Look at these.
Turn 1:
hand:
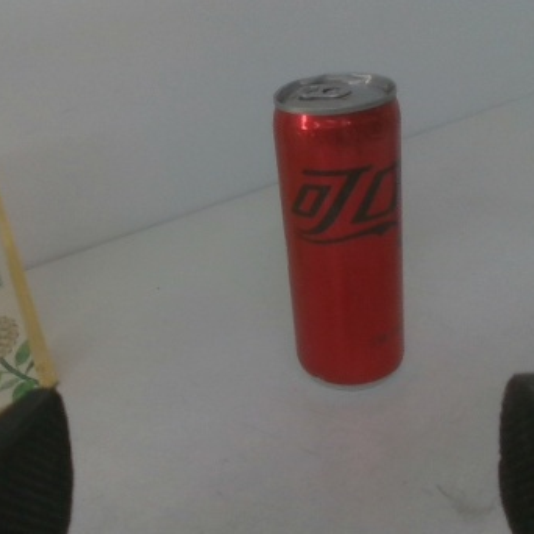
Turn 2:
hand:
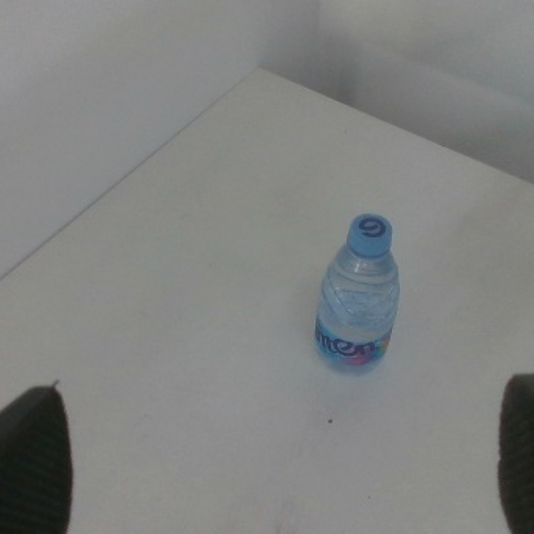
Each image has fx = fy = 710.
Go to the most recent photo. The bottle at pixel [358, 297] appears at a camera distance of 540 mm.
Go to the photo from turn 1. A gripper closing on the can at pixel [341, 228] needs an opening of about 53 mm.
